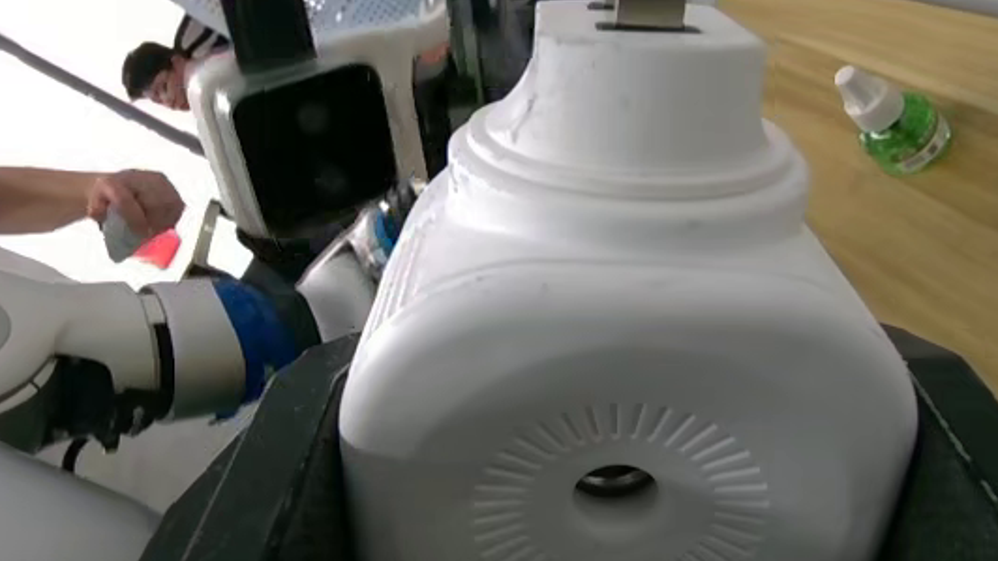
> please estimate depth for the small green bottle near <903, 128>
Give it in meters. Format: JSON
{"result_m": 0.461}
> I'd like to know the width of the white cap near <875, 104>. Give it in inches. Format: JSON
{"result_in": 1.1}
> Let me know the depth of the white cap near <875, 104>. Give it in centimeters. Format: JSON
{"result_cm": 44.9}
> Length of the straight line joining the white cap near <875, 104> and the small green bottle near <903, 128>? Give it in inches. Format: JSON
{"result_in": 1.2}
